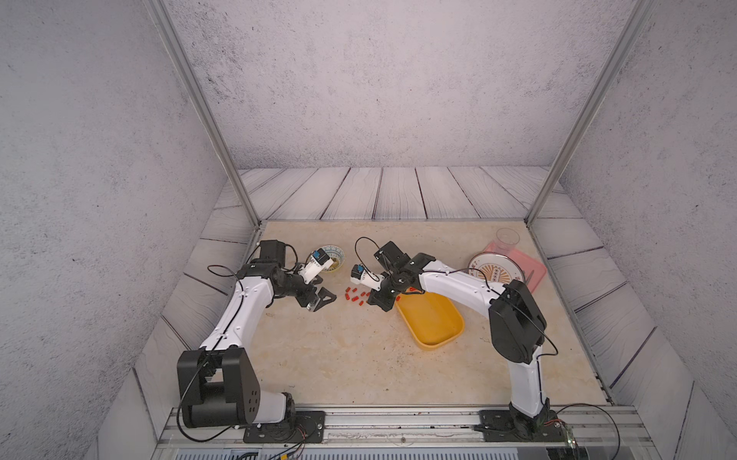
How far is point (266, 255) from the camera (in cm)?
68.0
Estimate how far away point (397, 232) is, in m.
1.201
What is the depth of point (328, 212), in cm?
124.5
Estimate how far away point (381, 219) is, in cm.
127.3
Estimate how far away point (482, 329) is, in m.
0.927
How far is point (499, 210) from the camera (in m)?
1.249
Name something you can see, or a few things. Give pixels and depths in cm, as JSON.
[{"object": "clear plastic cup", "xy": [508, 239], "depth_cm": 110.3}]
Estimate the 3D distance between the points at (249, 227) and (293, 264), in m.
0.630
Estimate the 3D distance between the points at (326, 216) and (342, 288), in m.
0.383
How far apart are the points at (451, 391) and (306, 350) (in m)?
0.440
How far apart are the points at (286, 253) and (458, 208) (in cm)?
77.9
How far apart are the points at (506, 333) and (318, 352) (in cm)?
57.7
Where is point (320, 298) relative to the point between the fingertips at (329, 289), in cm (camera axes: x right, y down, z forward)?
-0.6, 0.5, -9.7
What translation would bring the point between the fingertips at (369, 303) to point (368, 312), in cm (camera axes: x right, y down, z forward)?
-0.4, 4.9, 8.7
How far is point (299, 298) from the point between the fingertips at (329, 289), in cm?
10.3
